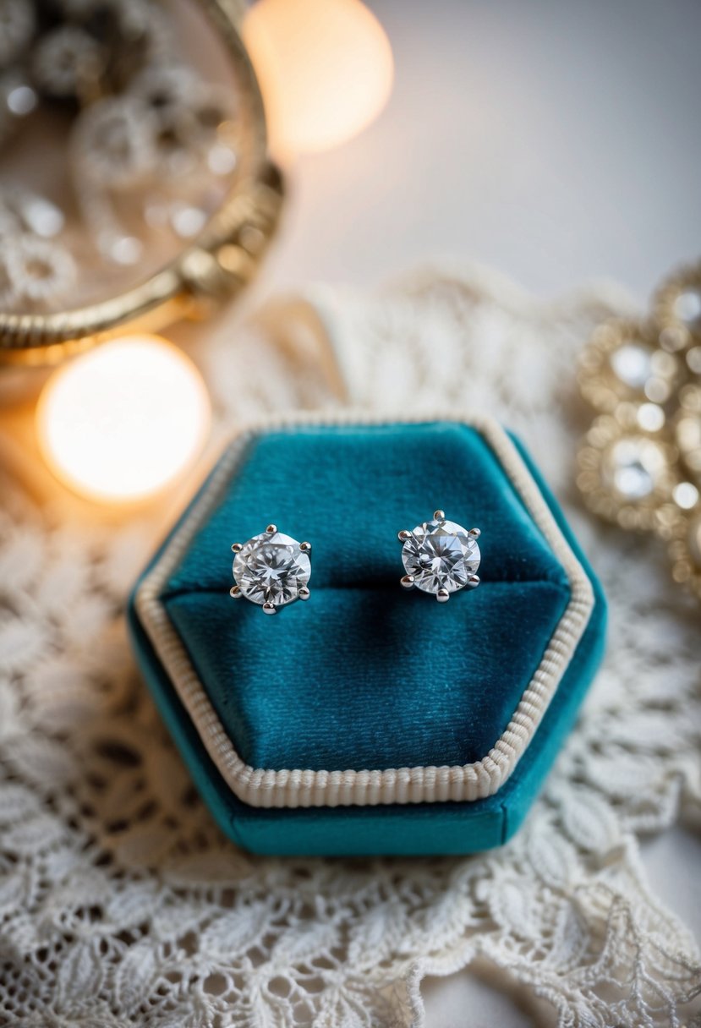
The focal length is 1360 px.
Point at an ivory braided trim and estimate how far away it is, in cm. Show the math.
Pixel: (391, 777)
Edges: (170, 675), (586, 626)
Size in pixels = √((586 - 170)² + (675 - 626)²) = 419 px
Actual size ≈ 4.1 cm
Depth = focal length · actual size / size in pixels = 1360 · 4.1 / 419 = 13.3 cm
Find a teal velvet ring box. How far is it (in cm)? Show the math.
Pixel: (372, 646)
Edges: (199, 790), (544, 489)
Size in pixels = √((544 - 199)² + (790 - 489)²) = 458 px
Actual size ≈ 4.6 cm
Depth = focal length · actual size / size in pixels = 1360 · 4.6 / 458 = 13.7 cm
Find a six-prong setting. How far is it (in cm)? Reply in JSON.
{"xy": [440, 557], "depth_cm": 13.2}
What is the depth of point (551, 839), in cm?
14.3
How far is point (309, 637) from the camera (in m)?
0.136
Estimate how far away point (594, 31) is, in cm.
19.5
